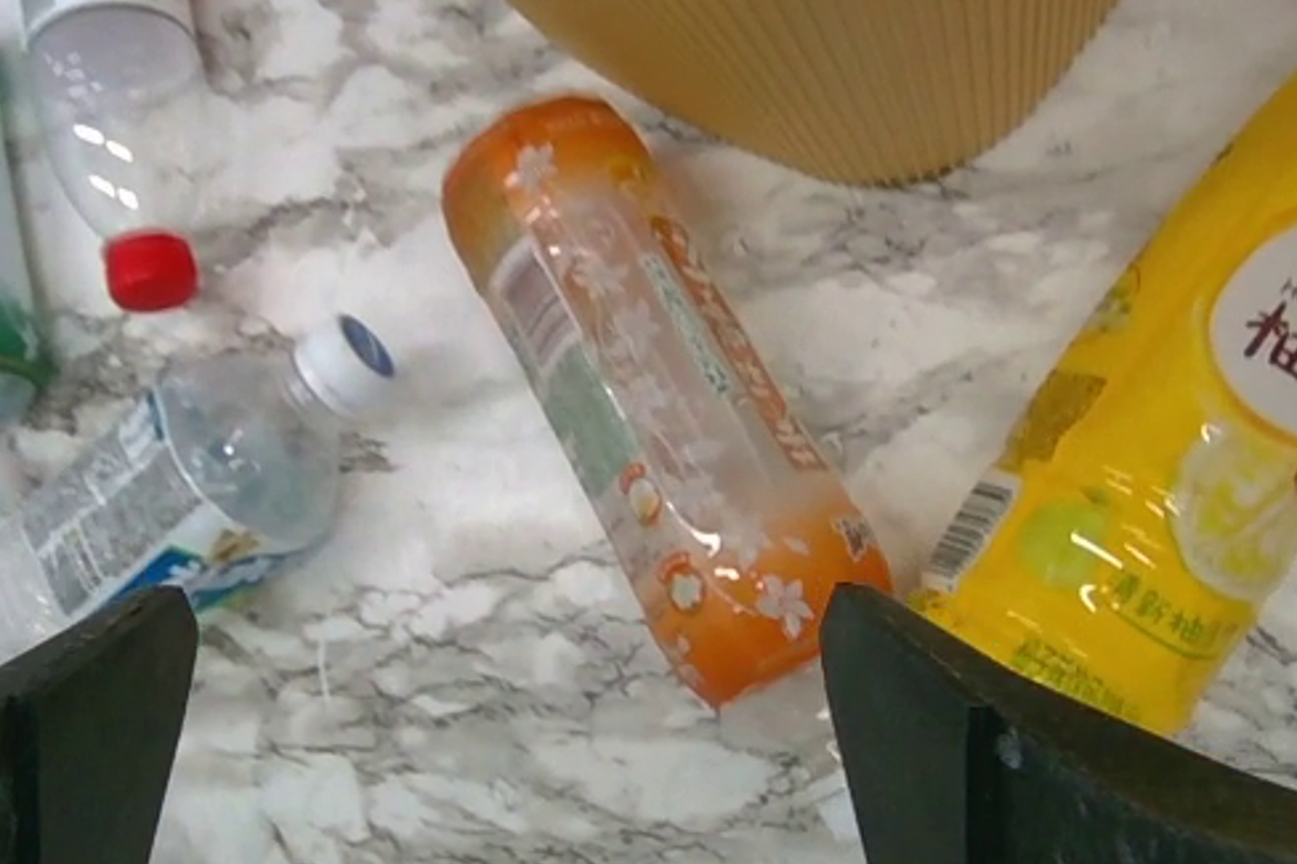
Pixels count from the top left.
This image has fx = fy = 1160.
Query: If y grows downward from the top of the photo, does the red cap at (150,256) have a smaller y than the orange bottle at (713,487)?
Result: yes
Query: A scan reads the image's pixels row by row starting from the top. Which does it reach first, the orange bottle at (713,487) or the red cap at (150,256)?
Result: the red cap
Query: Which side of centre would the red cap at (150,256) appear on in a copy of this photo wrongly mirrored left-to-right once, left or right?
Result: right
Query: If the orange bottle at (713,487) were moved halfway toward the red cap at (150,256), would it then be left of the red cap at (150,256) in the camera's view?
Result: no
